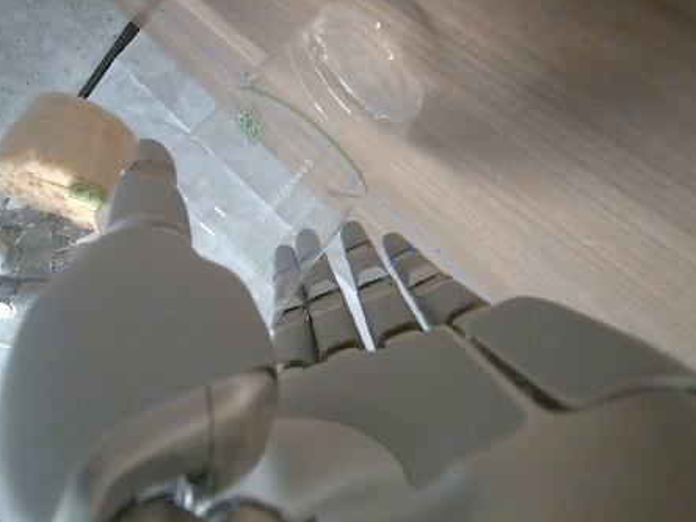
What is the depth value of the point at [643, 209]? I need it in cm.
The point at [643, 209] sits about 14.5 centimeters away.
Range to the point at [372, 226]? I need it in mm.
It's about 492 millimeters away.
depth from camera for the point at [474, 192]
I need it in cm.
I'd say 21.9 centimeters.
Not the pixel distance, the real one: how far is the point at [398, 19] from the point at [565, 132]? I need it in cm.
Roughly 7.5 centimeters.
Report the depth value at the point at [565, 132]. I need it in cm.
The point at [565, 132] sits about 14.1 centimeters away.
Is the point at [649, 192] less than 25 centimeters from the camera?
Yes.
